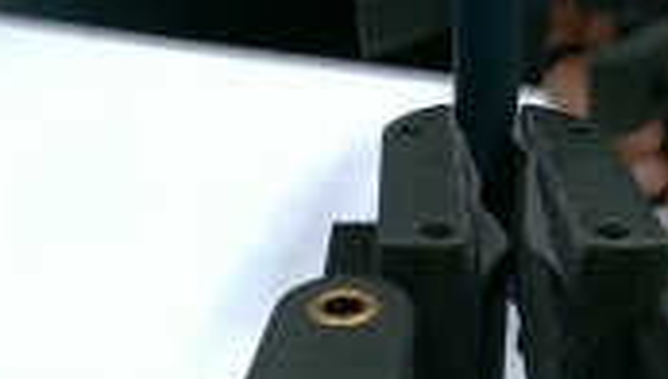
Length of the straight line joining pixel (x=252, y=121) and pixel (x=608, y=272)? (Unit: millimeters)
401mm

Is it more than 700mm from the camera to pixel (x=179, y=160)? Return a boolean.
false

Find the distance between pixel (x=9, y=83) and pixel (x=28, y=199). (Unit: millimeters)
142mm

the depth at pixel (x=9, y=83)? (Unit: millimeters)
492mm

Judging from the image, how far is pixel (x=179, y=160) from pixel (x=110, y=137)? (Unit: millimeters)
44mm

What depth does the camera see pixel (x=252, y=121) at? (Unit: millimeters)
465mm

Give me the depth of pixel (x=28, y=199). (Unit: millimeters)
375mm

